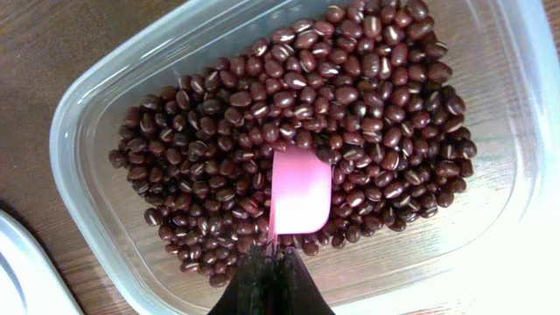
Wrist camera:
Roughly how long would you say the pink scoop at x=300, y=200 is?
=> The estimate for the length of the pink scoop at x=300, y=200 is 3.2cm.
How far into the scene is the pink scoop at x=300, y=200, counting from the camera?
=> The pink scoop at x=300, y=200 appears at a camera distance of 10.7cm.
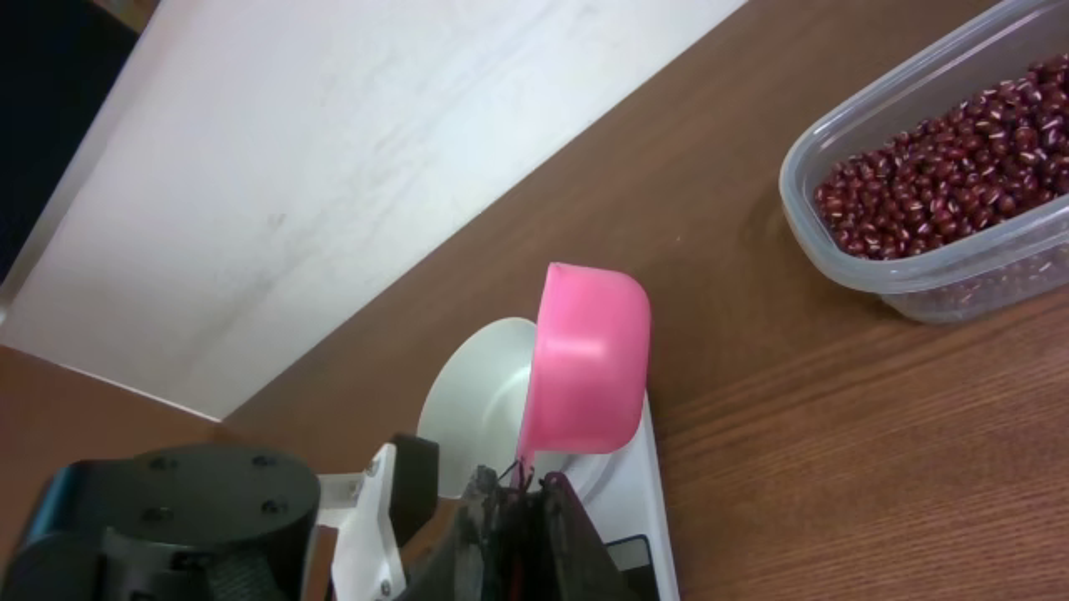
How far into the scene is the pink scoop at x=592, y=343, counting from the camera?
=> The pink scoop at x=592, y=343 appears at a camera distance of 10.4cm.
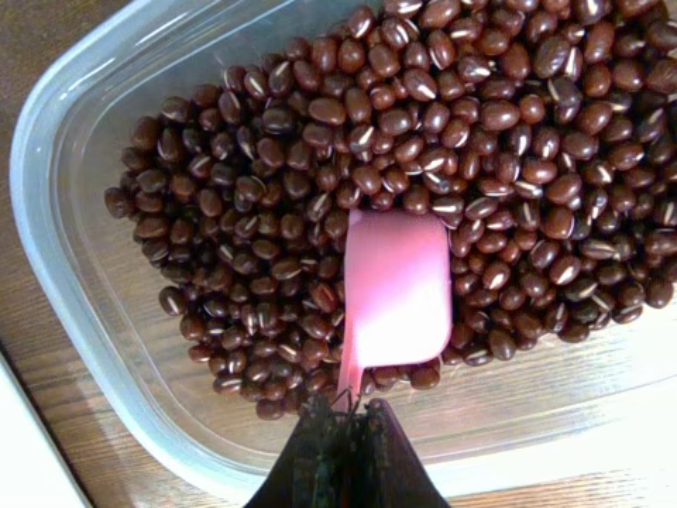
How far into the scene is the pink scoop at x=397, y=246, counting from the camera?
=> The pink scoop at x=397, y=246 appears at a camera distance of 10.7cm.
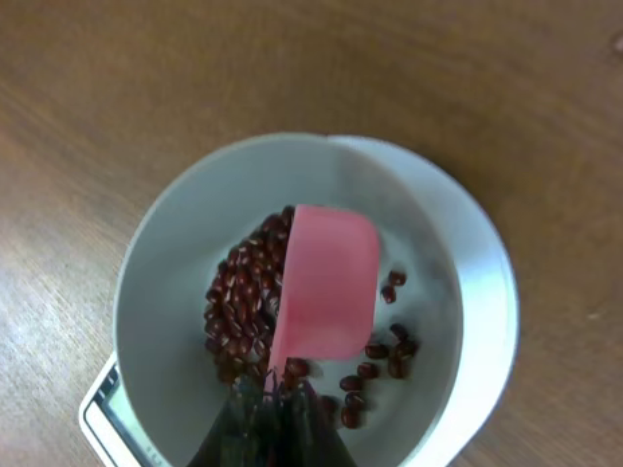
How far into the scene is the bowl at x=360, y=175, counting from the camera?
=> The bowl at x=360, y=175 appears at a camera distance of 14.8cm.
